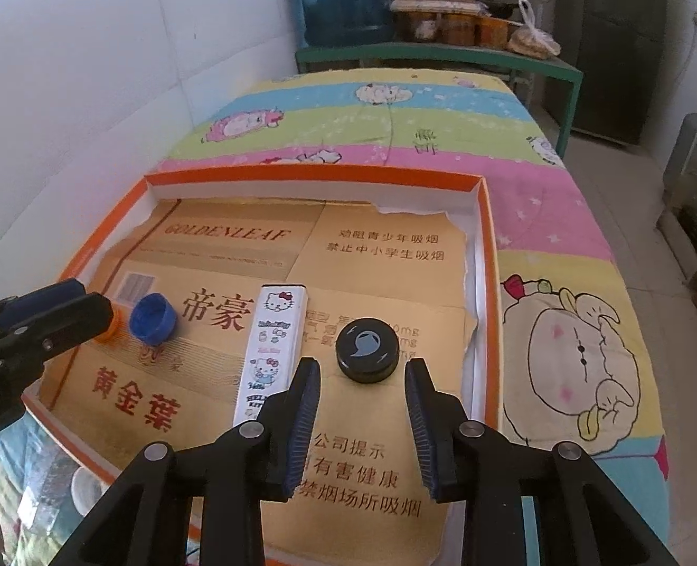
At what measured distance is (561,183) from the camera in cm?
24.5

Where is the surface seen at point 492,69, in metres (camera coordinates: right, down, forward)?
(0.658, -0.999, 1.173)

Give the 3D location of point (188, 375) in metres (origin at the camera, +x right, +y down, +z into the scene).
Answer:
(-0.087, 0.050, 0.156)

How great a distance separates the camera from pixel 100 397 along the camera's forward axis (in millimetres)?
150

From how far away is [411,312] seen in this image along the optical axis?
0.168 metres

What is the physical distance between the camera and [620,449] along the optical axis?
10.4 cm

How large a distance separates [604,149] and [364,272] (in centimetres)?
200.2

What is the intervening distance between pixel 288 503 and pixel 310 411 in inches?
2.23

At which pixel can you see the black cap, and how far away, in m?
(367,349), 0.144 m

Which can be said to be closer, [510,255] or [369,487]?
[369,487]

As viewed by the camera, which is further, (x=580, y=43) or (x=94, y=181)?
(x=580, y=43)

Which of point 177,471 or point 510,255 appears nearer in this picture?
point 177,471

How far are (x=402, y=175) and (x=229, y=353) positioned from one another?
15.6 centimetres

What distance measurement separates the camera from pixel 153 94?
0.339m

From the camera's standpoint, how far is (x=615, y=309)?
6.13 inches

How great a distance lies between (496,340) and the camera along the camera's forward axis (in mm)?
123

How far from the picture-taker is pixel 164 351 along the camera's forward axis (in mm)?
166

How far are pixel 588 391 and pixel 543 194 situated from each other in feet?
0.574
